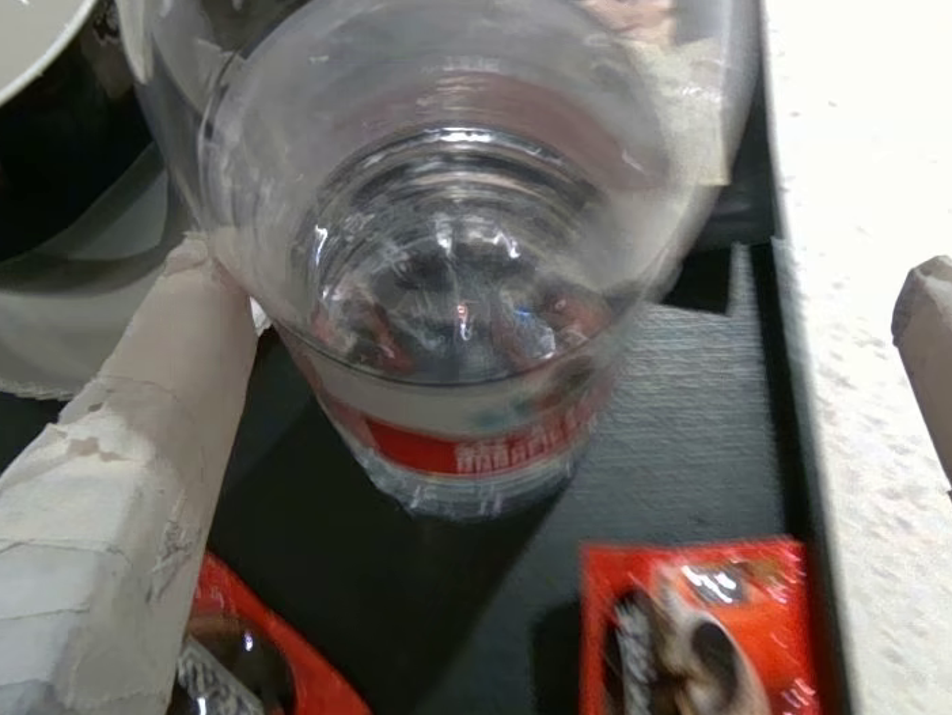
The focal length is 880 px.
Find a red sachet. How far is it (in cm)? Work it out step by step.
Pixel: (698, 672)
Edges: (582, 676), (813, 666)
Size in pixels = √((813 − 582)² + (676 − 666)²) = 231 px
True size ≈ 5.4 cm
Distance = focal length × true size / size in pixels = 880 × 5.4 / 231 = 20.6 cm
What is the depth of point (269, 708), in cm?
19.9
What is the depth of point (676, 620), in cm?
20.6
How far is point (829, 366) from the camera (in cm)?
23.3
